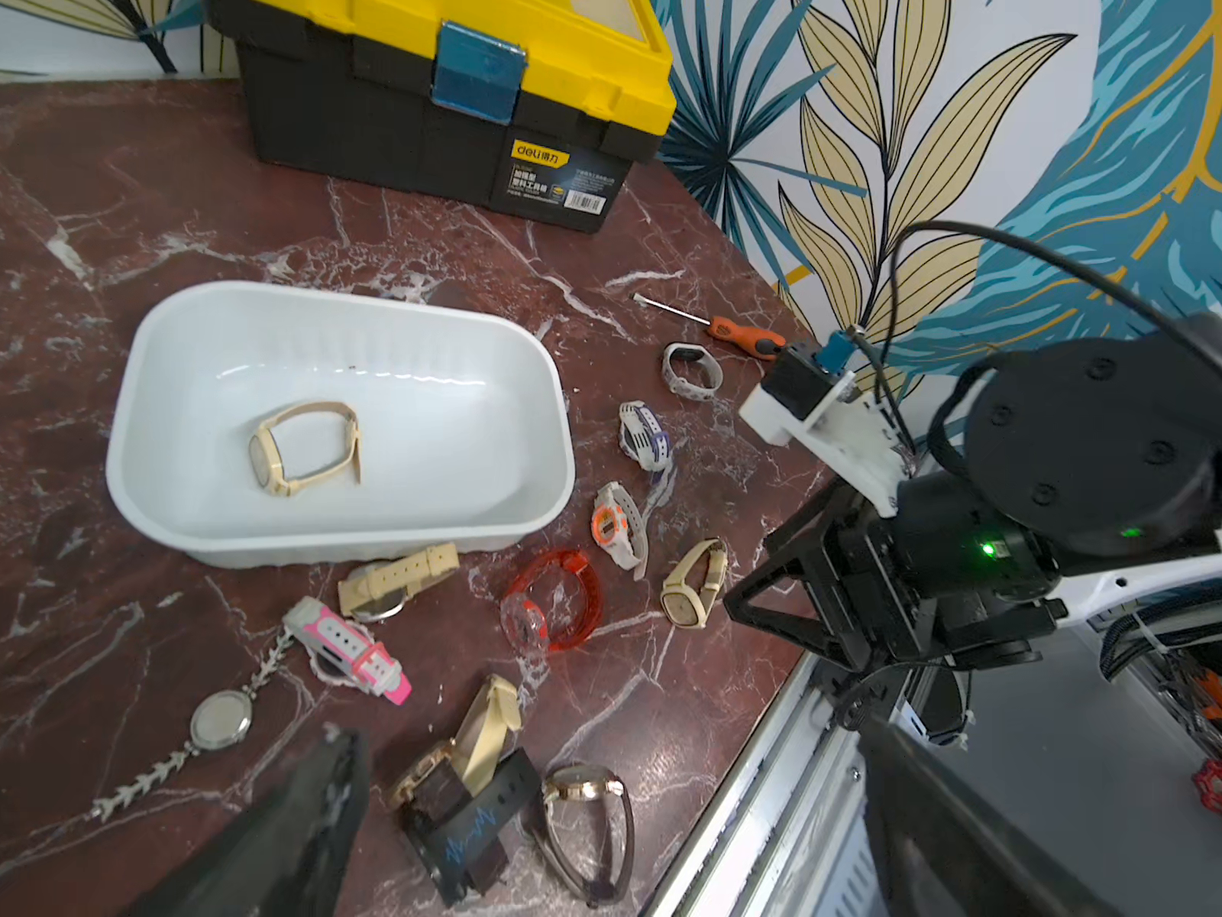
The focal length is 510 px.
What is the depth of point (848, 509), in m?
0.269
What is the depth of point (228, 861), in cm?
6.3
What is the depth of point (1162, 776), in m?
0.559
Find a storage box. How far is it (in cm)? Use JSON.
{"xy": [494, 103], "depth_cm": 42.6}
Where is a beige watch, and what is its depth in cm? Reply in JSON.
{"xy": [265, 453], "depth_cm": 30.8}
